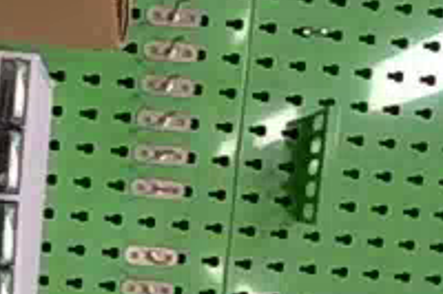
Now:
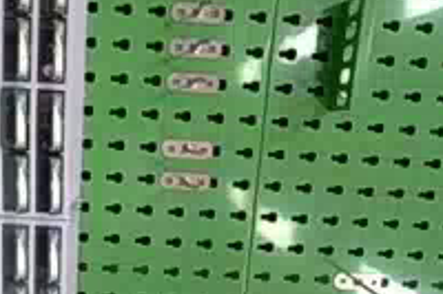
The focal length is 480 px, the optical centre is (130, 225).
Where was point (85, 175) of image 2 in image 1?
[42, 280]
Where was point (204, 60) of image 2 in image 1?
[170, 167]
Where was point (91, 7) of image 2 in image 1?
[56, 111]
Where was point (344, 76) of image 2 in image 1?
[310, 188]
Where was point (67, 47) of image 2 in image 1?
[23, 157]
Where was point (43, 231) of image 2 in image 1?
out of view
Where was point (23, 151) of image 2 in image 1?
out of view
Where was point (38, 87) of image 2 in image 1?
out of view
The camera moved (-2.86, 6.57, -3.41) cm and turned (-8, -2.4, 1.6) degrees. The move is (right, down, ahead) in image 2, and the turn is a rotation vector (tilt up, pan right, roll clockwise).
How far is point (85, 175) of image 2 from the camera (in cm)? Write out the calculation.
Match in image 1: (42, 280)
Lens distortion: small
With the camera's turn undone = (42, 280) rotated by (8, 2.4, -1.6) degrees = (64, 215)
Shift in y = 215 - 175 = 40 px
Pixels from centre = 215 - 225 = -10 px
Depth = (focal length · move down - pixels from centre · move ahead) / shift = (480 · 6.57 - (-10) · (-3.41)) / 40 = (3153.6 - 34.1) / 40 = 3119.5 / 40 = 78.0 cm
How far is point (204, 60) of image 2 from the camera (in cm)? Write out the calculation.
Match in image 1: (170, 167)
Lens distortion: small
With the camera's turn undone = (170, 167) rotated by (8, 2.4, -1.6) degrees = (189, 96)
Shift in y = 96 - 60 = 36 px
Pixels from centre = 96 - 225 = -129 px
Depth = (focal length · move down - pixels from centre · move ahead) / shift = (480 · 6.57 - (-129) · (-3.41)) / 36 = (3153.6 - 439.89) / 36 = 2713.71 / 36 = 75.4 cm
